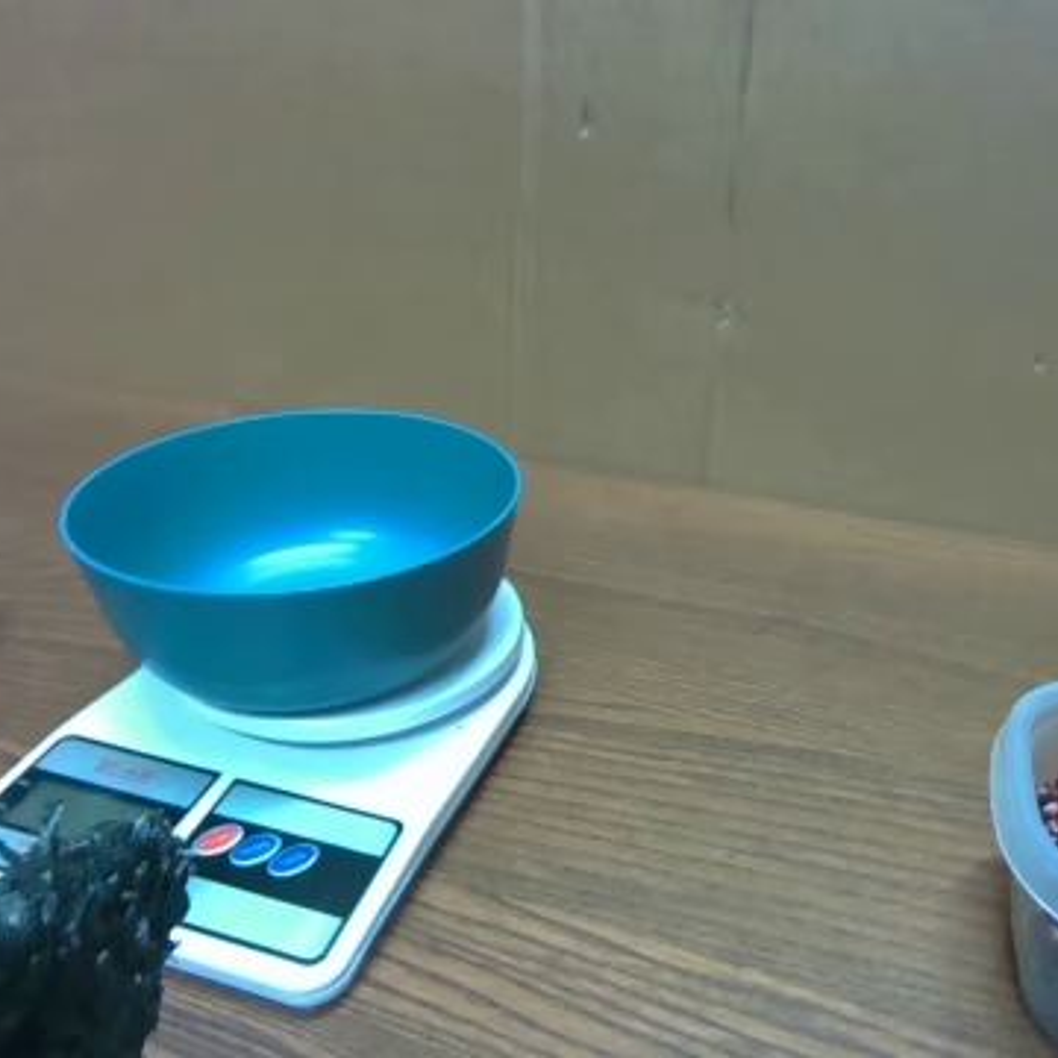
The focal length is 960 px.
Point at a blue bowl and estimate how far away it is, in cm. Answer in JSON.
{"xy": [289, 539], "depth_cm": 44.4}
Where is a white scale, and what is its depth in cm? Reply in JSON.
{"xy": [310, 803], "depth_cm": 32.9}
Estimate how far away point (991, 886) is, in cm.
34.0
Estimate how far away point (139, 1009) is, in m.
0.087
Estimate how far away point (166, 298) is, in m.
0.738
